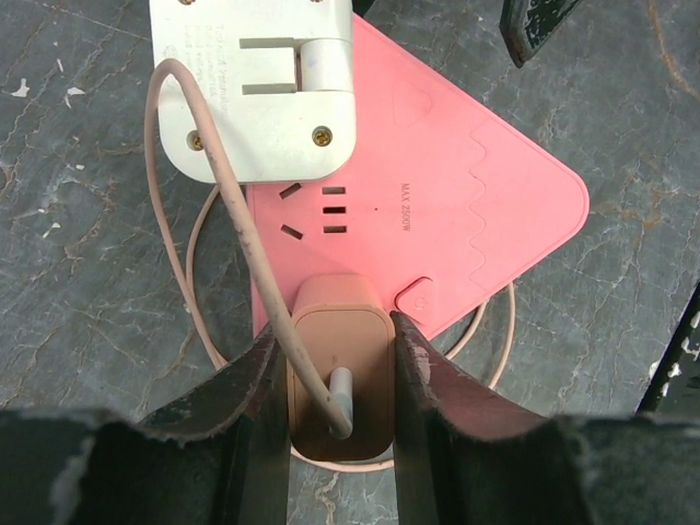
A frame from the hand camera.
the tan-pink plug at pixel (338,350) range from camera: 12 centimeters
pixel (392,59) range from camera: 15 centimeters
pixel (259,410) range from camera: 8 centimeters
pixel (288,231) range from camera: 15 centimeters
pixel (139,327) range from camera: 22 centimeters
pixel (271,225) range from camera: 15 centimeters
